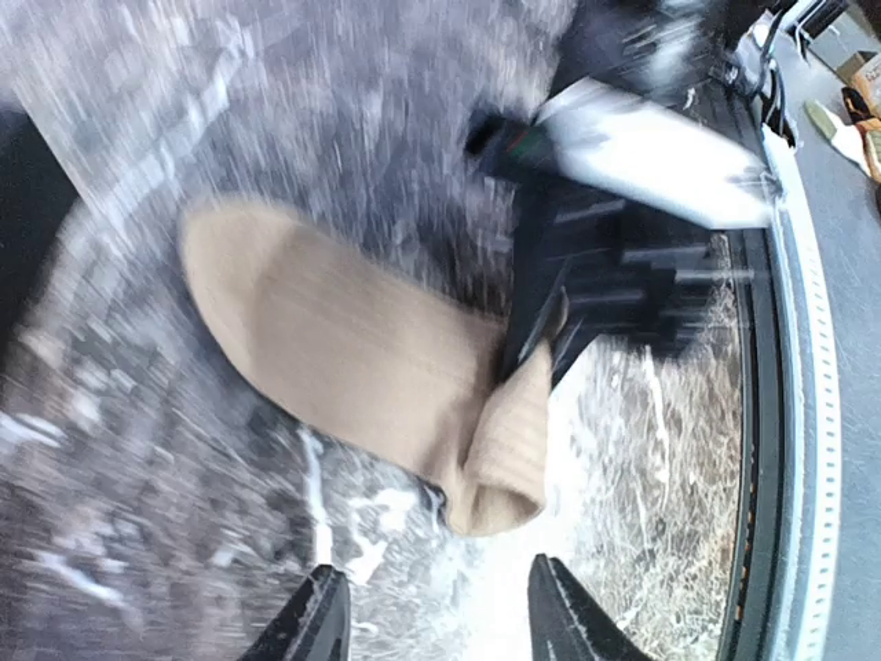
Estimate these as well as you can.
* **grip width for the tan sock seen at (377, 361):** 73 millimeters
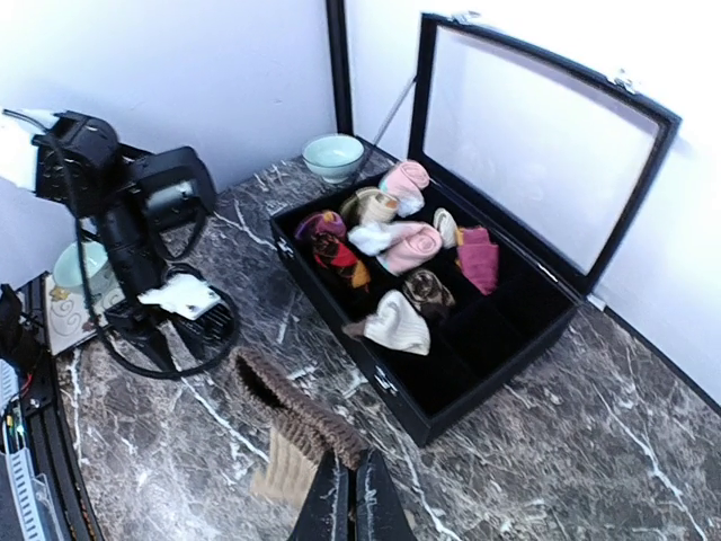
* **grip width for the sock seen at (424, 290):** 39 millimeters
